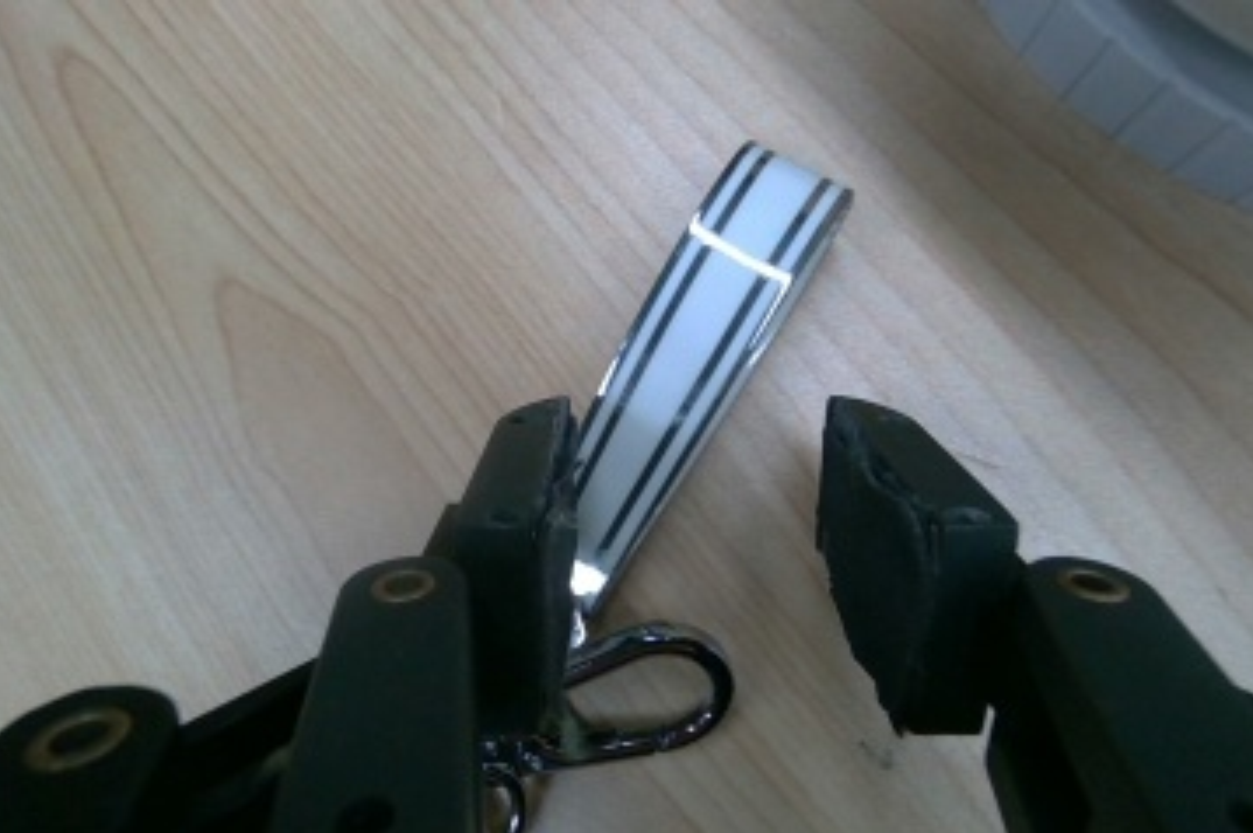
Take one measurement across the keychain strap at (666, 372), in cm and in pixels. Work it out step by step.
Real size: about 1.6 cm
Edges: (623, 346), (725, 407)
Size in the image = sqrt((725 - 623)^2 + (407 - 346)^2) = 119 px
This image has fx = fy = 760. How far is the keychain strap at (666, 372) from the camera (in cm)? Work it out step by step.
Depth = focal length * real size / size in the image = 760 * 1.6 / 119 = 10.2 cm
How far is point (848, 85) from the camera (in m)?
0.127
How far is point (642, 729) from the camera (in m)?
0.114
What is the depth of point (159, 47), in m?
0.141
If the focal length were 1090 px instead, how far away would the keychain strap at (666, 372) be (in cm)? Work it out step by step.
Depth = focal length * real size / size in the image = 1090 * 1.6 / 119 = 14.7 cm
